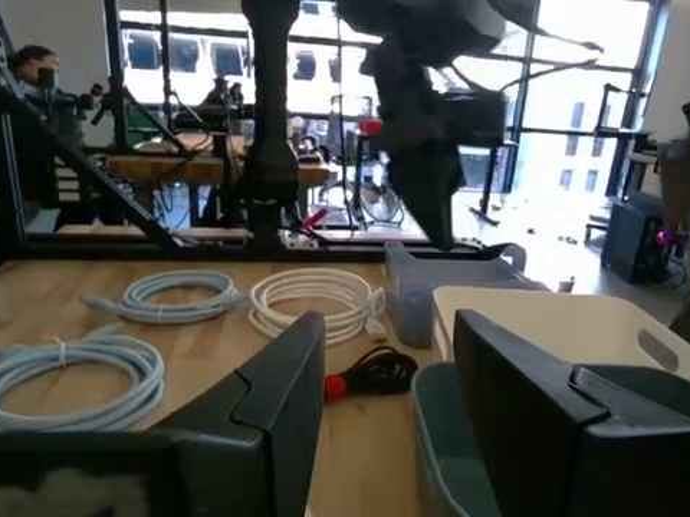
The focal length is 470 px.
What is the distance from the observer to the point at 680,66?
3787mm

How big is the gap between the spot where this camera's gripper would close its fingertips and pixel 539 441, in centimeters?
4.2

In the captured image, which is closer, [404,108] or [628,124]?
[404,108]

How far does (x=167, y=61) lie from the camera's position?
3.455 metres

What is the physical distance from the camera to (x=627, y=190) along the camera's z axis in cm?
350.8

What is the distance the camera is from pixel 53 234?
71.5 centimetres

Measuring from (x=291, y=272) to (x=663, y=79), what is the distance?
15.012 ft

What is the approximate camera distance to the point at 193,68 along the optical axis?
3.572 m

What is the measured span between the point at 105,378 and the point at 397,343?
0.929ft

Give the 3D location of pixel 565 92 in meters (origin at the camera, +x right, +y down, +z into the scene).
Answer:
(2.052, -1.542, 4.252)

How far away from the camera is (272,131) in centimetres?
66.6

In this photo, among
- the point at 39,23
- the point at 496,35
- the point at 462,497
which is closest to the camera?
the point at 462,497

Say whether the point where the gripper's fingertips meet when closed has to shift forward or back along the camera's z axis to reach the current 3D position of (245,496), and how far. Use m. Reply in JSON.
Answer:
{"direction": "back", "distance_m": 0.059}

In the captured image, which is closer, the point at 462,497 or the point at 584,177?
the point at 462,497

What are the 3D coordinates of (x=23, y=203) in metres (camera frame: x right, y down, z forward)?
(-0.456, -0.079, 0.669)

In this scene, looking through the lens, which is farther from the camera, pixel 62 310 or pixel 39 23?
pixel 39 23

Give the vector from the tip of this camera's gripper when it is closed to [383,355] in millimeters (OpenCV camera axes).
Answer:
(24, 75, 338)

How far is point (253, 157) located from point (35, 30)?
363.7cm

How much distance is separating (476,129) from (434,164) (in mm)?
58

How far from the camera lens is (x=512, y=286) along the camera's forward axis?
0.562 m

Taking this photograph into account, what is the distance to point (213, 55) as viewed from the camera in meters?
3.561

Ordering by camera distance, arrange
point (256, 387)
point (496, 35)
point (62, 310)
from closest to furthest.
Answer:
1. point (256, 387)
2. point (496, 35)
3. point (62, 310)

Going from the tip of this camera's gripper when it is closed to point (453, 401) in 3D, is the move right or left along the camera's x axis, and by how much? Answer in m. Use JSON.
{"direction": "right", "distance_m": 0.062}

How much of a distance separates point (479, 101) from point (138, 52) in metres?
3.636

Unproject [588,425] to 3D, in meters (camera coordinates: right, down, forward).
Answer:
(0.032, 0.022, 0.060)

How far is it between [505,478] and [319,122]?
4.091 m

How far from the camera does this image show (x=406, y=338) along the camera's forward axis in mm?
502
